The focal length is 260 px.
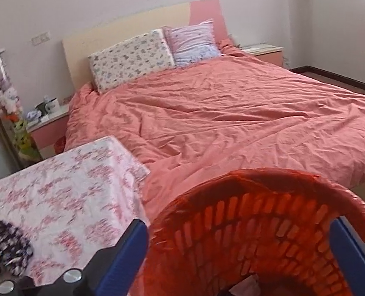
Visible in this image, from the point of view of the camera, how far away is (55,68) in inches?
83.41

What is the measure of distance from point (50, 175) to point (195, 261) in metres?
0.326

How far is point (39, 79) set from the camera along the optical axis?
210.8 centimetres

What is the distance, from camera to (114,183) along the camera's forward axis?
1.365 feet

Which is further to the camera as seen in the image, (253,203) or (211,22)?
(211,22)

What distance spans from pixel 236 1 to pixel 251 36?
0.436m

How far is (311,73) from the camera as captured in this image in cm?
278.1

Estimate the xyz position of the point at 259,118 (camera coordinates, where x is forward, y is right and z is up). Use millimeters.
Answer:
(1055, 318, 124)

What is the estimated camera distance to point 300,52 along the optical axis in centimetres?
280.0

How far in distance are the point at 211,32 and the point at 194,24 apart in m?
0.178

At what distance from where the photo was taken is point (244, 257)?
412mm

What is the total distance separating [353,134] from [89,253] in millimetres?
861

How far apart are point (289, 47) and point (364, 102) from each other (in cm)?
210.6

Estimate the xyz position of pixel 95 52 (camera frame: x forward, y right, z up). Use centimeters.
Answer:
(201.2, -75.6, 78.5)

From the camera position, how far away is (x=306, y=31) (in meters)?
2.654

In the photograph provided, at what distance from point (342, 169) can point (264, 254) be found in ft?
1.427

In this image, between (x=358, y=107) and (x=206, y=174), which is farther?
(x=358, y=107)

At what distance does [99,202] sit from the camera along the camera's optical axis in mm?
363

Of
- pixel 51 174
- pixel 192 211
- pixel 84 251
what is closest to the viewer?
pixel 84 251

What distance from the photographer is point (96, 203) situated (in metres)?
0.363

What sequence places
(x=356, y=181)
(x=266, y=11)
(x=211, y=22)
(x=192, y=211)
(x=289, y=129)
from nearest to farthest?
(x=192, y=211), (x=356, y=181), (x=289, y=129), (x=211, y=22), (x=266, y=11)

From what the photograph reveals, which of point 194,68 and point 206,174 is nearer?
point 206,174

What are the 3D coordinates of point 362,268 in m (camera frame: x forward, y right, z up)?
(0.066, 0.059, -0.042)
